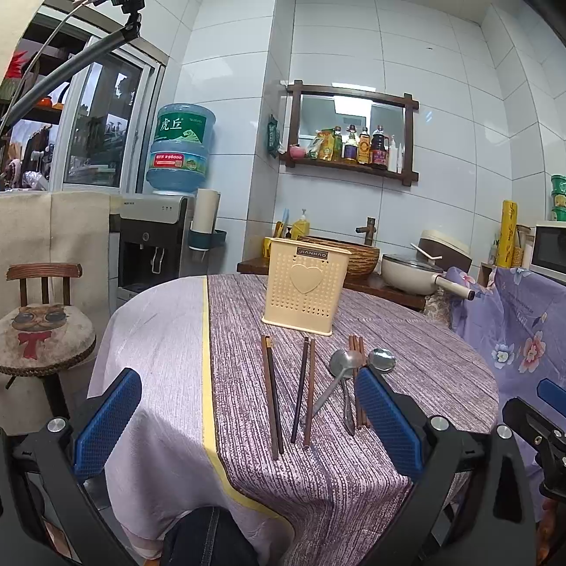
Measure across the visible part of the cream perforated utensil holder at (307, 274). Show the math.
Real size ~ 12.9 cm
Edges: (268, 279), (340, 293)
Size in pixels = sqrt((340 - 268)**2 + (293 - 279)**2) = 73 px
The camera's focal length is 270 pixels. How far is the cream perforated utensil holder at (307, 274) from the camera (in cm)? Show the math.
Distance = focal length * real size / size in pixels = 270 * 12.9 / 73 = 47.7 cm
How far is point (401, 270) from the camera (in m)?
0.897
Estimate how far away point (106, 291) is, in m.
1.041
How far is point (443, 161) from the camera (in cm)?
105.7
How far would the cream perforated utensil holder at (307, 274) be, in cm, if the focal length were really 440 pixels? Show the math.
Distance = focal length * real size / size in pixels = 440 * 12.9 / 73 = 77.8 cm
